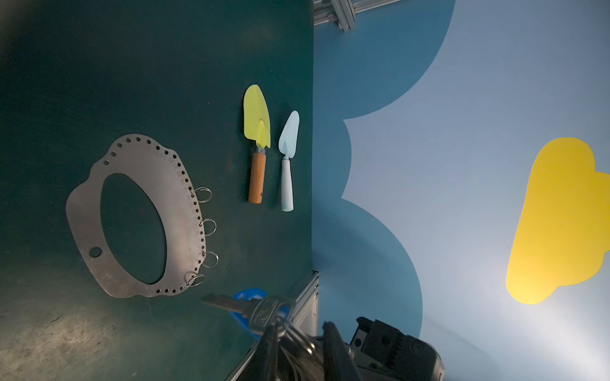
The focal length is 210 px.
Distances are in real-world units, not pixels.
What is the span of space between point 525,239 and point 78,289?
78.0 cm

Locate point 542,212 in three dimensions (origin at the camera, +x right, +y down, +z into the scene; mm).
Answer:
(542, 2, 479)

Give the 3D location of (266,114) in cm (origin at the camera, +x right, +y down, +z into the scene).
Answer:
(-6.2, -15.9, 38.1)

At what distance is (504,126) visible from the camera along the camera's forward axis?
479 mm

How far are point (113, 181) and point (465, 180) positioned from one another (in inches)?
26.11

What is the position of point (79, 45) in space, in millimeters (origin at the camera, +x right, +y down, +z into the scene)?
(-173, -122, 168)

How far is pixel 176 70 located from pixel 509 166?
2.183 feet

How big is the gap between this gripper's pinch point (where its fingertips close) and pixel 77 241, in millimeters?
201

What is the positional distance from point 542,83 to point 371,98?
0.338m

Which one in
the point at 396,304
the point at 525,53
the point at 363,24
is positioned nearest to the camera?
the point at 525,53

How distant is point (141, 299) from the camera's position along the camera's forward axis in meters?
0.223

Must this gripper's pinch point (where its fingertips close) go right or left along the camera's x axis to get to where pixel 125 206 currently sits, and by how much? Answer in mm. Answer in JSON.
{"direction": "left", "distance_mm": 167}

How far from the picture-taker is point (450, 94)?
506 millimetres

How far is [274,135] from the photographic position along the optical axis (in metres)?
0.427

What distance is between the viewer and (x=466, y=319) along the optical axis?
0.576m

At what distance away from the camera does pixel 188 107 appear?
0.255 meters

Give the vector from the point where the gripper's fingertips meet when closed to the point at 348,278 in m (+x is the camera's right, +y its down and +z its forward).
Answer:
(0.153, 0.153, 0.591)

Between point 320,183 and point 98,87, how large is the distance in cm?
53.6

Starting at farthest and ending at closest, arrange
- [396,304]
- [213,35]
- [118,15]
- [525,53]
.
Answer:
[396,304] > [525,53] > [213,35] > [118,15]

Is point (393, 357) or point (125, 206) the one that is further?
point (125, 206)

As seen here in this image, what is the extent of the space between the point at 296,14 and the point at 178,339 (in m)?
0.602

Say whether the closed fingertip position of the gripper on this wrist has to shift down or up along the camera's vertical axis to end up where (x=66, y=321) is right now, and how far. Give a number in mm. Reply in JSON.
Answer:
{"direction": "down", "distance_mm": 32}

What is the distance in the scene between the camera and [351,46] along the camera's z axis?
0.566 m

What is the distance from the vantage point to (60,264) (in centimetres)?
16.7

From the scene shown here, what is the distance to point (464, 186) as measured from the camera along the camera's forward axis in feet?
1.725

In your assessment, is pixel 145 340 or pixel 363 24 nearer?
pixel 145 340

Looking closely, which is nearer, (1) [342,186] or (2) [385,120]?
(2) [385,120]
